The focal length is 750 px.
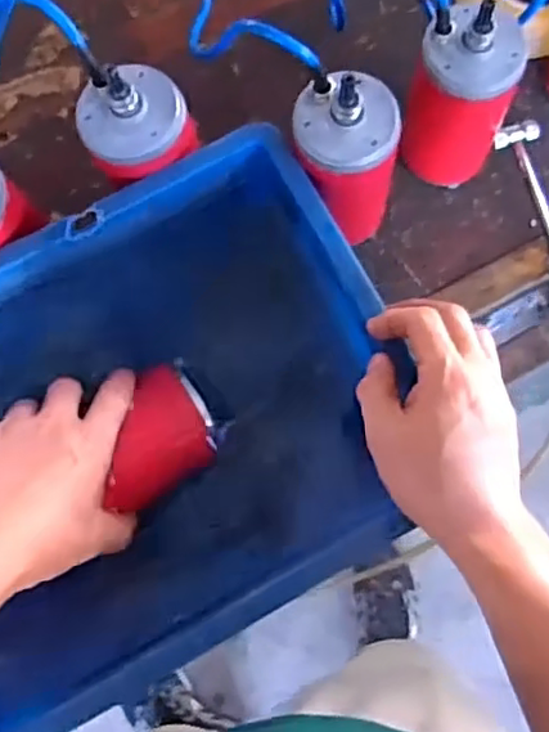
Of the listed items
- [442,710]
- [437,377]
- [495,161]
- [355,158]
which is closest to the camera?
[437,377]

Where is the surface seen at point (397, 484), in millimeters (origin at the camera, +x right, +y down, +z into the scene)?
(73, 67, 445)

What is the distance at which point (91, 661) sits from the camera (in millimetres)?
574

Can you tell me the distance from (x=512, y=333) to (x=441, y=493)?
264mm

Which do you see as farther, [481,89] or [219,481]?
[219,481]

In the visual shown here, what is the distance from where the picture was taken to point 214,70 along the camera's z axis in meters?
0.688

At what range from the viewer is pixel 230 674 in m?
1.337

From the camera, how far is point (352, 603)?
1.370 metres

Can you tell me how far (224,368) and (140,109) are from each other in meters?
0.208

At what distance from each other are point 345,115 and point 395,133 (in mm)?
37

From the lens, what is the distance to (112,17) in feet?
2.334

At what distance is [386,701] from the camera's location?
0.570m

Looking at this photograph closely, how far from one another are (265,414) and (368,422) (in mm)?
160

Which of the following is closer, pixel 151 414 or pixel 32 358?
pixel 151 414

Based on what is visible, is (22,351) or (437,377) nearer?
(437,377)

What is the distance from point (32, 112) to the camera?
695 millimetres

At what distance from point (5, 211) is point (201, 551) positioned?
29.1cm

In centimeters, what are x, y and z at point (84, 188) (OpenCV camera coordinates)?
(-17.8, -16.8, 69.6)

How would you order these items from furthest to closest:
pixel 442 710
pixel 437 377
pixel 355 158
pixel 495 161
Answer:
pixel 495 161 > pixel 442 710 > pixel 355 158 > pixel 437 377

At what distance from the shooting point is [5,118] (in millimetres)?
700

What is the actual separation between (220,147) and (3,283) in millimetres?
184

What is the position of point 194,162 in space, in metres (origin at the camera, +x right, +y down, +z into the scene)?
(-0.057, -0.148, 0.530)

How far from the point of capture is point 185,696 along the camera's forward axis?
129.9cm
